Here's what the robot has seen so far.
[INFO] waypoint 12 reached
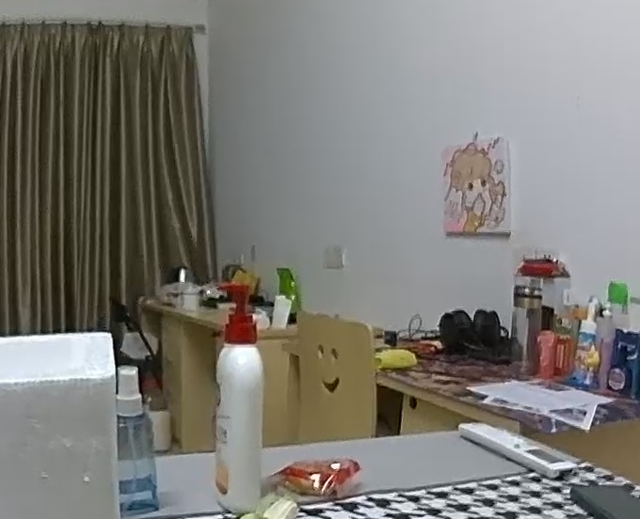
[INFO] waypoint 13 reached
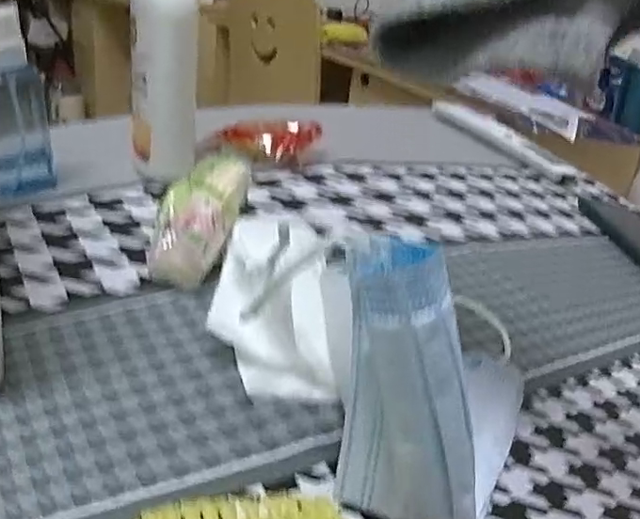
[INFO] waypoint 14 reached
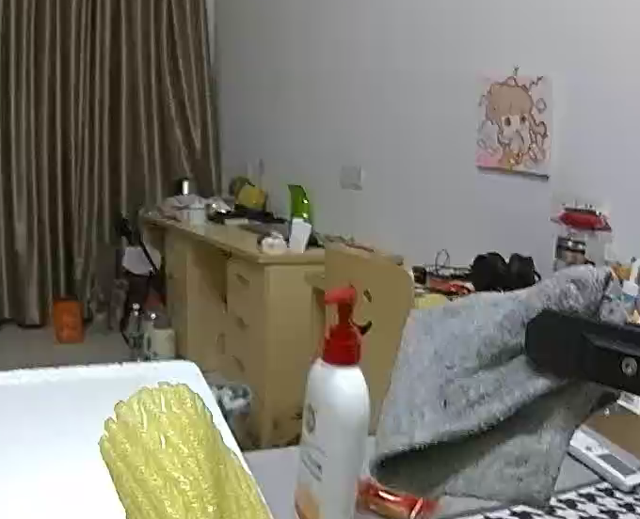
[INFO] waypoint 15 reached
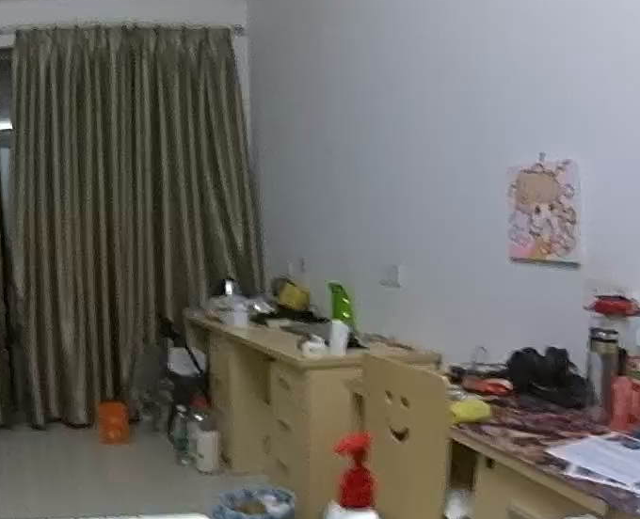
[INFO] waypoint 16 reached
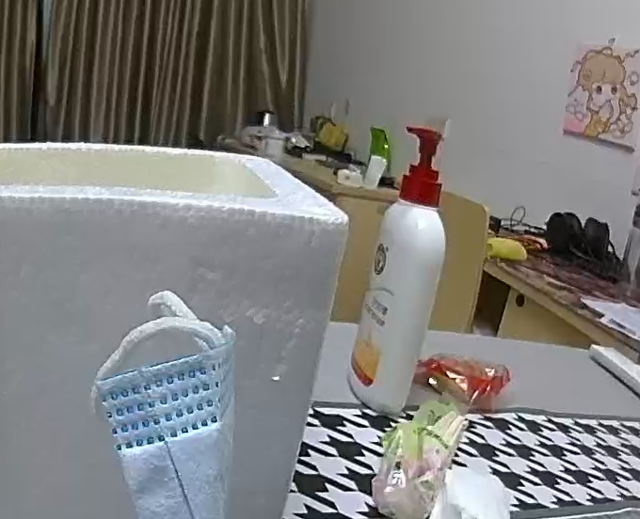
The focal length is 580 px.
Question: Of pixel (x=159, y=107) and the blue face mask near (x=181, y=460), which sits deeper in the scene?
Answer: Pixel (x=159, y=107) is further away.

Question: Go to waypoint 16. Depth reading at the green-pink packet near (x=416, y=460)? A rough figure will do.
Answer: I'd say 0.3 metres.

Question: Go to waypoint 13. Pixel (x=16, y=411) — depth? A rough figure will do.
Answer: About 0.2 metres.

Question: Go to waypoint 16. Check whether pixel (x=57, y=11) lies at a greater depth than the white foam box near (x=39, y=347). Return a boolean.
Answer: true

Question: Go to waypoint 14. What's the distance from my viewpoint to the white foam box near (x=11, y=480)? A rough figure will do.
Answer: Maybe 0.3 metres.

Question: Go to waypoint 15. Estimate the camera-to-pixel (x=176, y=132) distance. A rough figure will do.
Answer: Looks like 3.9 metres.

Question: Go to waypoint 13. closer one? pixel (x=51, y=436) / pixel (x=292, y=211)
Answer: Pixel (x=51, y=436) is in front.

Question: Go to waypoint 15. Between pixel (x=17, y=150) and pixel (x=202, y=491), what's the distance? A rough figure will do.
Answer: 2.5 metres

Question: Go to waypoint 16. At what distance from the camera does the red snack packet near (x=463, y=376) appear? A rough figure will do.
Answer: It's 0.5 metres away.

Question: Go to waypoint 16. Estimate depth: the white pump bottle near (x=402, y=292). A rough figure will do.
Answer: The depth is 0.4 metres.

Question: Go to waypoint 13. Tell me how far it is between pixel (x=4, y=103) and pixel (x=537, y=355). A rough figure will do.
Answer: Approximately 0.3 metres.

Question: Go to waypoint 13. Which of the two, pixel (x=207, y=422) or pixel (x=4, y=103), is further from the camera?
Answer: Pixel (x=4, y=103).

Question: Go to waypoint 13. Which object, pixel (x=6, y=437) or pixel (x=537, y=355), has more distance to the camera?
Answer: My answer is pixel (x=537, y=355).

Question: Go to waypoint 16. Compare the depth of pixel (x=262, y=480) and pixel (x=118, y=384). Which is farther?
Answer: Pixel (x=262, y=480) lies farther out.

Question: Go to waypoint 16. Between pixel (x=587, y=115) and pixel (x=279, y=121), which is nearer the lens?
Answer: Closer: pixel (x=587, y=115)

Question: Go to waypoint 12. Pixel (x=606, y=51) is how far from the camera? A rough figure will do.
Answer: About 1.4 metres.

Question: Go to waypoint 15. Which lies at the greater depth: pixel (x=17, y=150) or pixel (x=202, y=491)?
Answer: Pixel (x=17, y=150).

